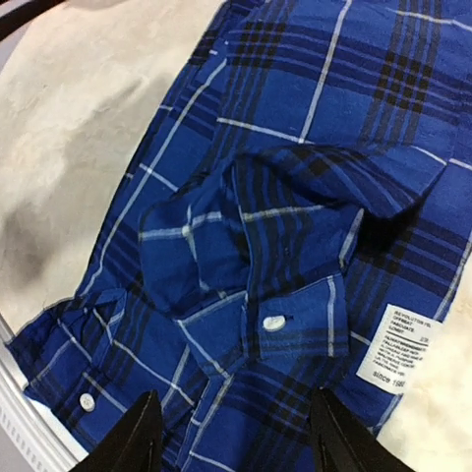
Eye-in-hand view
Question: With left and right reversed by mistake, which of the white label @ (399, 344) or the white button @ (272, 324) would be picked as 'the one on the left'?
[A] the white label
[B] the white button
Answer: A

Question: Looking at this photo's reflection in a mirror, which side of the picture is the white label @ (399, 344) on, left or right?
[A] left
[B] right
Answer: A

